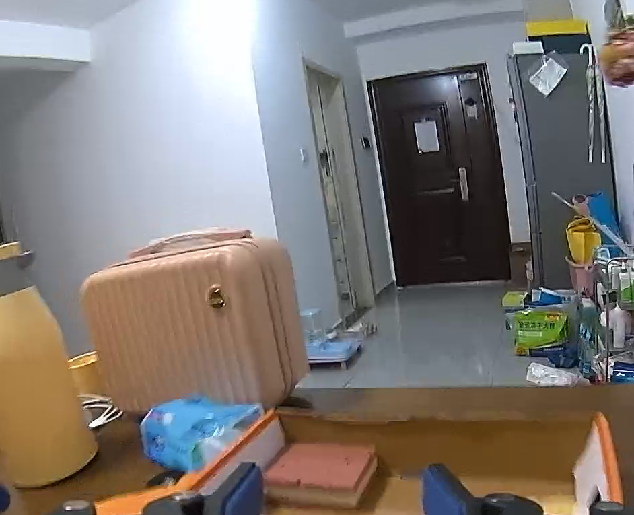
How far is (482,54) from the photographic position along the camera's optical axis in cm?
435.1

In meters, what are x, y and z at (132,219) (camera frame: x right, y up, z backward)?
(-1.286, 0.301, -3.349)

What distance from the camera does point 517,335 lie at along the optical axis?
8.721ft

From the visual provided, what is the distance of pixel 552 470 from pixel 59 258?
408.3cm

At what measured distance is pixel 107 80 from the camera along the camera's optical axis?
3.27 m

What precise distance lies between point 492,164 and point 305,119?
1991 millimetres

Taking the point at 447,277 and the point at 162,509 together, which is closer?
the point at 162,509

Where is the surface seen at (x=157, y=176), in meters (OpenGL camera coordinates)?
(-1.052, 0.570, -3.205)

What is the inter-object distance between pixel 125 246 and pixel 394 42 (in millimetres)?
3188

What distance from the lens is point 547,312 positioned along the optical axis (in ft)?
8.50

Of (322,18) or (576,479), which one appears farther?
(322,18)

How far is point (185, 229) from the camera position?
3187 mm

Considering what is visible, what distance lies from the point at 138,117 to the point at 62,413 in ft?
9.92

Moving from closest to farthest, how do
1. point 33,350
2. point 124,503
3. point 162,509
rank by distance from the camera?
1. point 162,509
2. point 124,503
3. point 33,350

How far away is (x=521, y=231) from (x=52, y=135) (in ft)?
13.82

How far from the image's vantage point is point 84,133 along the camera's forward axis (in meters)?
3.43

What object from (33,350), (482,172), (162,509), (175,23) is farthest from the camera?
(482,172)

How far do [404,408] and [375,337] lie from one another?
9.478 feet

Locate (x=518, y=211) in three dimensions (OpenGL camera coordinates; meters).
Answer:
(1.883, 0.494, -4.474)

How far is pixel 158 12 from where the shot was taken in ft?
9.96

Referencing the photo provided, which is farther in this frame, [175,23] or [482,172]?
[482,172]

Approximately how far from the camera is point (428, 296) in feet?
14.57

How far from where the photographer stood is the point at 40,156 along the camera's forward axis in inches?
144.37
